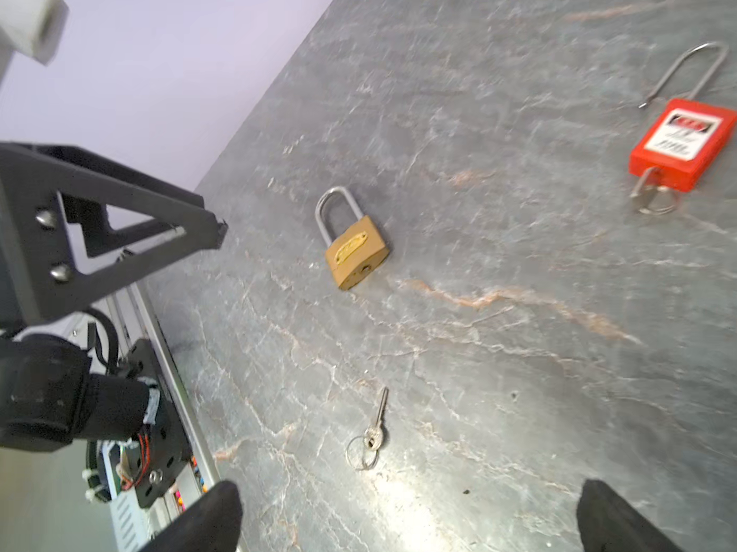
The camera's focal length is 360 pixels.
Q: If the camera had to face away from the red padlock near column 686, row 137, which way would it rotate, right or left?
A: left
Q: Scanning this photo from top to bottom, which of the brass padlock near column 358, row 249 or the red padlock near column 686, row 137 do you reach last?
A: the brass padlock
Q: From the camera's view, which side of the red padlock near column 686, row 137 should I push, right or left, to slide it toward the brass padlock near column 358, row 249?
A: right
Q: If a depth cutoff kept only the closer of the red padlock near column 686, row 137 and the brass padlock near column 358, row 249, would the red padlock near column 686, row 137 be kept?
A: yes
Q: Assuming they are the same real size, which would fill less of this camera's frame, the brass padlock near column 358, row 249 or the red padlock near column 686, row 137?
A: the brass padlock
